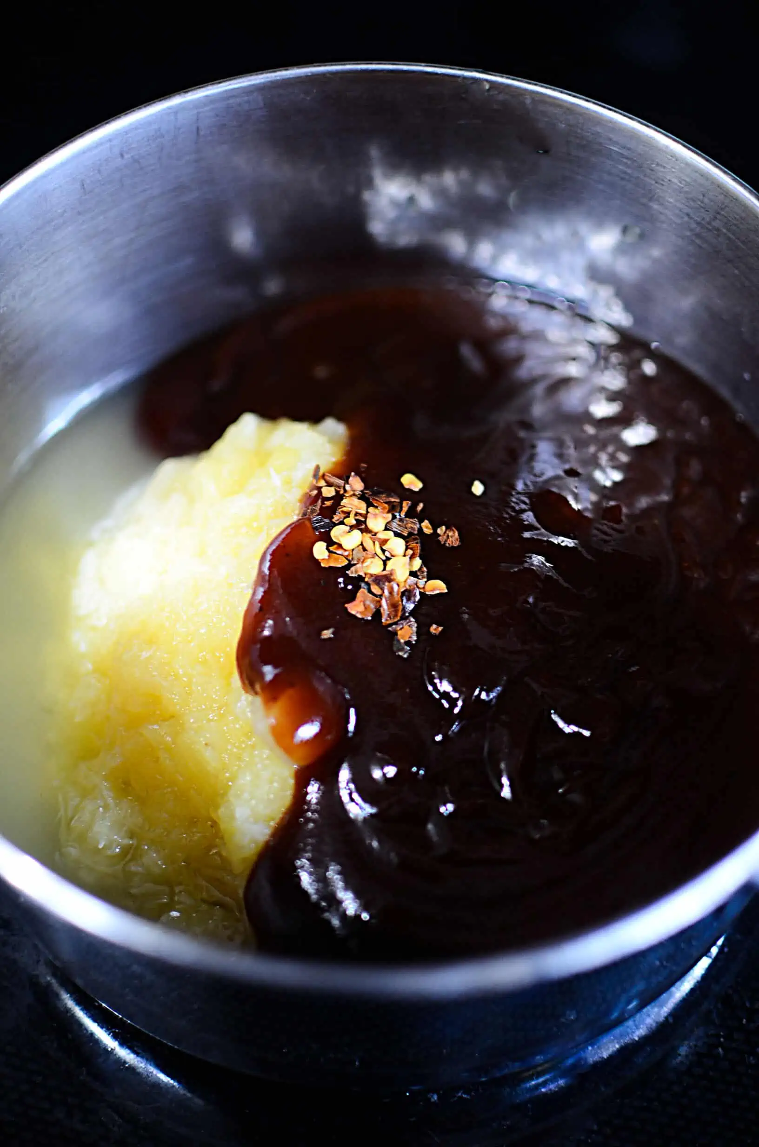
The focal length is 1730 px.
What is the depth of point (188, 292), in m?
0.349
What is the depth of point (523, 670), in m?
0.284
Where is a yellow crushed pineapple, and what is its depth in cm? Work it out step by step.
Pixel: (178, 680)
Edges: (141, 914), (247, 414)
Span in pixels = √((247 - 141)² + (914 - 414)²) = 511 px
True span ≈ 8.5 cm
Distance from the camera = focal length × true span / span in pixels = 1730 × 8.5 / 511 = 28.8 cm
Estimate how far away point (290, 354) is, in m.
0.341
